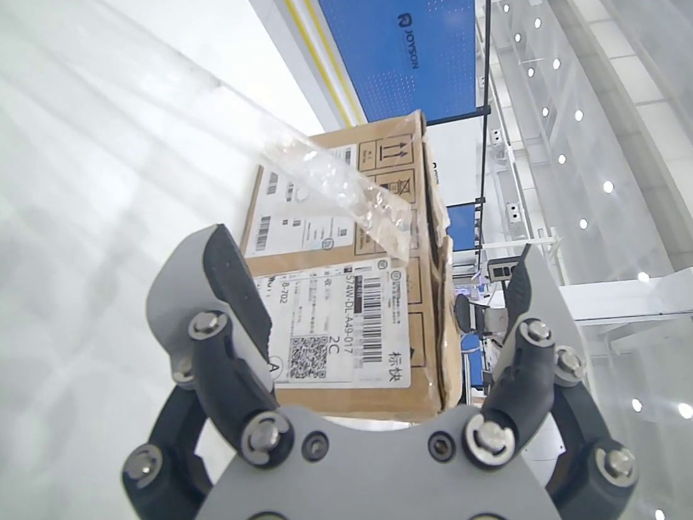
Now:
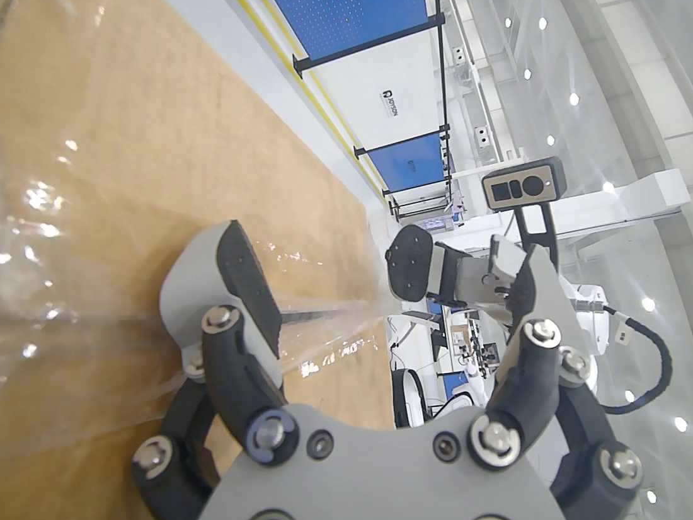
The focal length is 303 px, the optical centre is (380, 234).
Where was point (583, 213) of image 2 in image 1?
[616, 301]
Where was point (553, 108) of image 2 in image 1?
[587, 193]
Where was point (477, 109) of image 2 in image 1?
[511, 187]
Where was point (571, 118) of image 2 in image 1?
[605, 205]
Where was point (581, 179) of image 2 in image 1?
[615, 266]
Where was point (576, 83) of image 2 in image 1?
[610, 172]
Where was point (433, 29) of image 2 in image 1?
[480, 117]
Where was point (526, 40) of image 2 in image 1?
[562, 129]
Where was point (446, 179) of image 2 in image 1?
[476, 248]
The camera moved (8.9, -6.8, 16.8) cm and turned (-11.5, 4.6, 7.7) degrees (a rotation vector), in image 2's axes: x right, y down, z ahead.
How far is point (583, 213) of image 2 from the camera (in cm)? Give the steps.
Match in image 1: (616, 301)
Lens distortion: too large to triangulate
Depth by eye ≈ 685.0 cm
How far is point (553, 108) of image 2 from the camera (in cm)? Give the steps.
Match in image 1: (587, 193)
Lens distortion: small
Corrected for the turn = (587, 193) rotated by (11.5, -4.6, -7.7) degrees = (552, 106)
Disparity in y = 106 - 108 = -2 px, too small to triangulate
Depth by eye ≈ 874.7 cm
